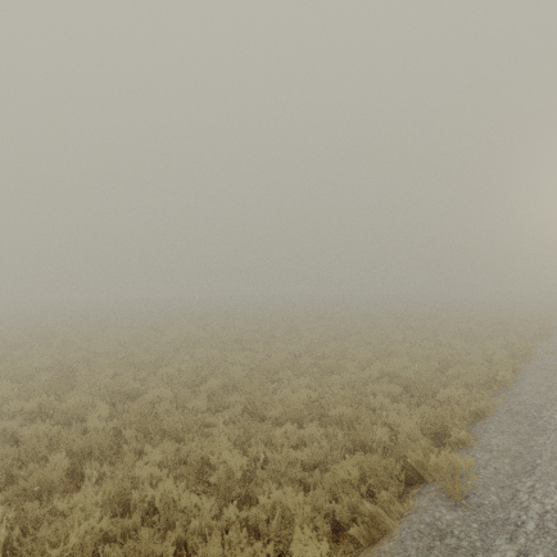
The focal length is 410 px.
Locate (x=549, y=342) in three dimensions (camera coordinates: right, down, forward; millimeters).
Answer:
(11425, 2719, 17374)

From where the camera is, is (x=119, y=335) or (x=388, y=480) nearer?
(x=388, y=480)

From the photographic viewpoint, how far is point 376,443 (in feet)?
23.6

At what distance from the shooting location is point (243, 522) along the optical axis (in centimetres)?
538

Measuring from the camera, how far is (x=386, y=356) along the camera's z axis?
14.8 meters

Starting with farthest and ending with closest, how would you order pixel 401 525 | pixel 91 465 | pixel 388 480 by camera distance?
pixel 91 465 > pixel 388 480 > pixel 401 525

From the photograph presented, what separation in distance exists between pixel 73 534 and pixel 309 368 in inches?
376

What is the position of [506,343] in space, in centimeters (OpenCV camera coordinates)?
(915, 265, 1657)

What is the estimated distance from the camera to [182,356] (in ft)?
50.0

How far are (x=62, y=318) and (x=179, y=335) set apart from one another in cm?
1379

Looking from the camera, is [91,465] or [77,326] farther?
[77,326]

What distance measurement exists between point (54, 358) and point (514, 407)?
15015mm

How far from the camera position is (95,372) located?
12.6 meters

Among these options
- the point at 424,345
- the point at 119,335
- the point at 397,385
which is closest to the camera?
the point at 397,385

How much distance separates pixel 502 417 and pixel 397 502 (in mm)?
3925

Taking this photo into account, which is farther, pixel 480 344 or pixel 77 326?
pixel 77 326

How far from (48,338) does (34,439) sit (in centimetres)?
1523

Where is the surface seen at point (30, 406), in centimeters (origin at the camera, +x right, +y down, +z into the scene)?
(-554, 287, 917)

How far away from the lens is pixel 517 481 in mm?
5599

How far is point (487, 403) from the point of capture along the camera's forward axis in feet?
27.9

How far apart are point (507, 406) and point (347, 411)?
346 cm
